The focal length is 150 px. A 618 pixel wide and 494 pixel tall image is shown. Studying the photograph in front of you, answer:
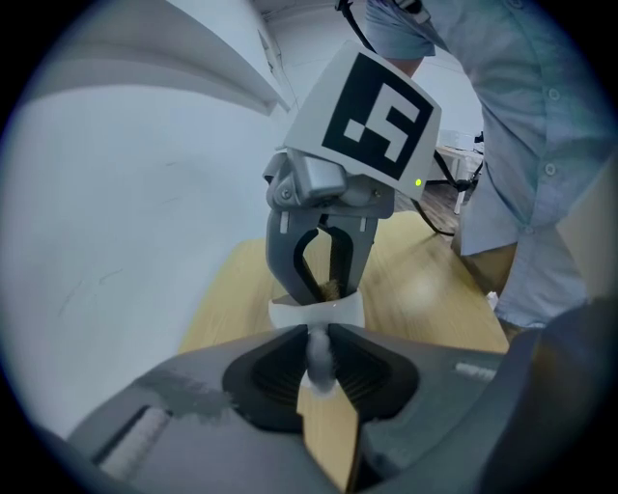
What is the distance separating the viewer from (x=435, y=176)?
2.372 m

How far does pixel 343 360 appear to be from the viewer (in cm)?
6.4

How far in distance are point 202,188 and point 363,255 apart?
1.647 ft

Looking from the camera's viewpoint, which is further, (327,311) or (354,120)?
(327,311)

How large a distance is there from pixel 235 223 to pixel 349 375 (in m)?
0.596

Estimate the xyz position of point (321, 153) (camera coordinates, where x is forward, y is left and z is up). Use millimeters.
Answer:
(79, -6, 58)

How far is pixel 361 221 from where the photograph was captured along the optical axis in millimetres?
128

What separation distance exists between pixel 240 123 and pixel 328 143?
91.4cm

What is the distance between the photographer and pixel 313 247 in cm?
37.6

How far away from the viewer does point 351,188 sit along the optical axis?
0.345 ft

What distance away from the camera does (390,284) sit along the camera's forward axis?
0.765 ft

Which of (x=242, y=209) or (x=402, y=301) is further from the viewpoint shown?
(x=242, y=209)

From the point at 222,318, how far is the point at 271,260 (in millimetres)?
252

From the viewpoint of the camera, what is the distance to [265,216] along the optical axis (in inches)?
30.69

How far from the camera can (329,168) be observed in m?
0.084

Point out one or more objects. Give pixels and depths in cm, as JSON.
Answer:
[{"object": "fibre", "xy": [332, 287], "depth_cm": 14.0}]

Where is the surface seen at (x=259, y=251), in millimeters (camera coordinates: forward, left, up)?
(425, 158, -5)

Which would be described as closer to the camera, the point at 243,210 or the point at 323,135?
the point at 323,135
